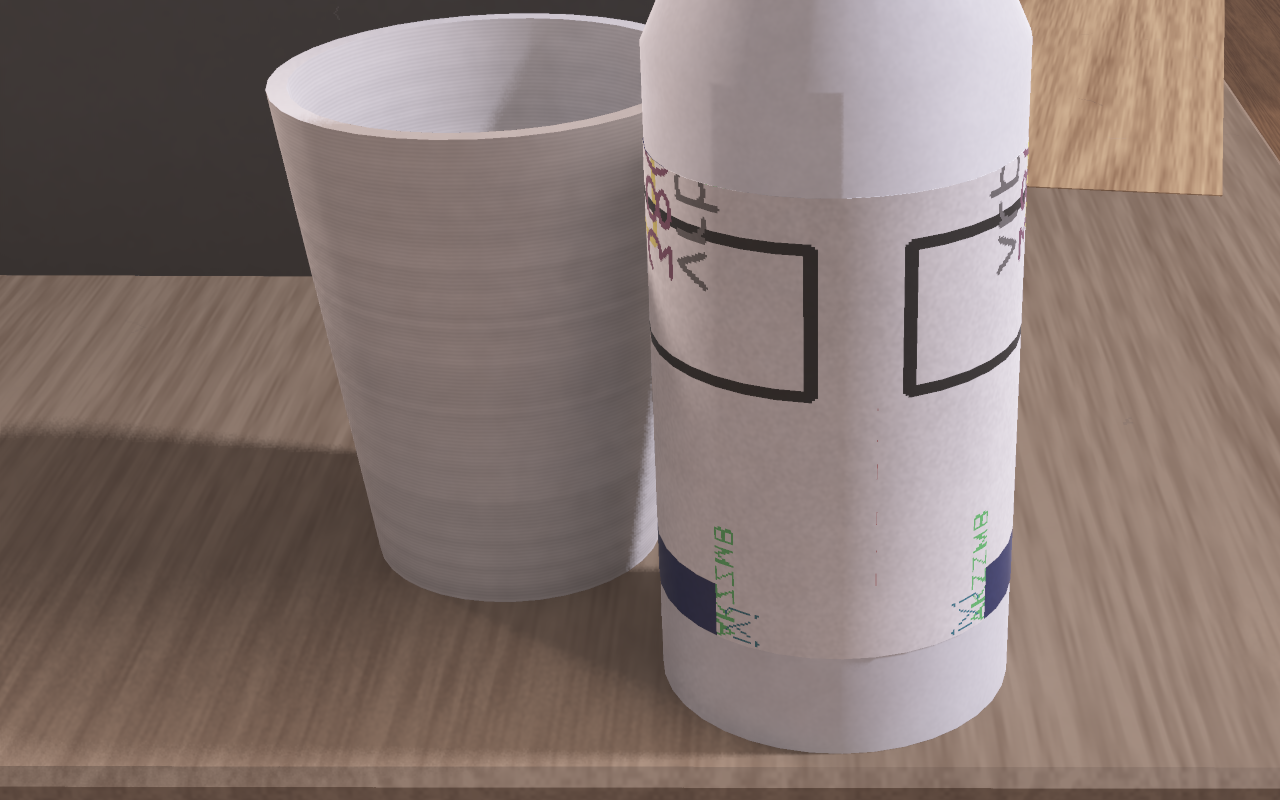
the cup located at (485,290) camera distance (cm): 29
estimated depth of the surface at (286,37) (cm): 43
straight-line distance the cup located at (485,290) to the surface at (286,37) (cm): 16
nearer item, the surface at (942,55) vs the surface at (1146,10): surface at (942,55)
the surface at (272,178) depth estimate (cm): 44
